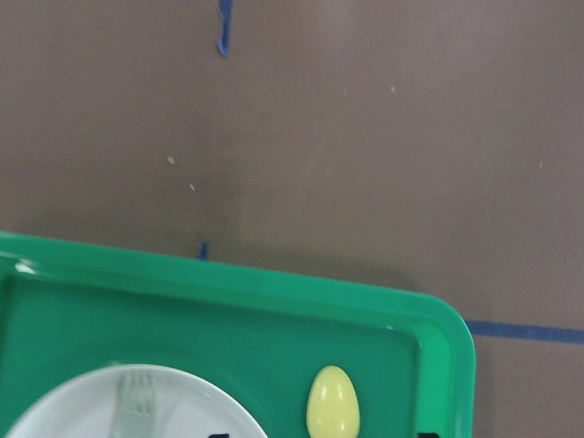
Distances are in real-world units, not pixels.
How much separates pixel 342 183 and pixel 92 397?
8.57 inches

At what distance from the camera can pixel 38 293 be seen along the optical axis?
0.28 metres

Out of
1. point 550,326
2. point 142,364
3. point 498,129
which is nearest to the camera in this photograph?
point 142,364

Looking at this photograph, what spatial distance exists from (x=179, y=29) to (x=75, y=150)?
11.7cm

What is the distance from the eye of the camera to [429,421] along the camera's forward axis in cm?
27.9

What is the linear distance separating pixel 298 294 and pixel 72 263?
0.14 meters

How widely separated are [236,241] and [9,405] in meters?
0.18

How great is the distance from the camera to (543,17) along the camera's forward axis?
1.110ft

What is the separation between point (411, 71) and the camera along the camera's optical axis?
1.064 ft

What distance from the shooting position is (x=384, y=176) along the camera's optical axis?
310 mm

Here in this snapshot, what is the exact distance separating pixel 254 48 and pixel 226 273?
17.2cm

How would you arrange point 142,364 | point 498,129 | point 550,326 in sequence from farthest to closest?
point 498,129
point 550,326
point 142,364

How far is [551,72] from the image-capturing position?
1.087ft

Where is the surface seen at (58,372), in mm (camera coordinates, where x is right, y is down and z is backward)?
(-152, 100, -275)

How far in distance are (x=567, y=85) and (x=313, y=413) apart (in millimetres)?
311

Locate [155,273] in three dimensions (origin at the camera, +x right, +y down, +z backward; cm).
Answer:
(-8.3, 3.3, -25.8)

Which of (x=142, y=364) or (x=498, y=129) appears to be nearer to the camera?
(x=142, y=364)

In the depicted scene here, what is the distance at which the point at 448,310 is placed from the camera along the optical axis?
0.27m

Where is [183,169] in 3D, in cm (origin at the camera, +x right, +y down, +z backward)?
(-7.7, -3.5, -30.2)

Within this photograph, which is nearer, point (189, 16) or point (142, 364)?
point (142, 364)

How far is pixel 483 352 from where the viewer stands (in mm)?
295

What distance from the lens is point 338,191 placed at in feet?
1.00
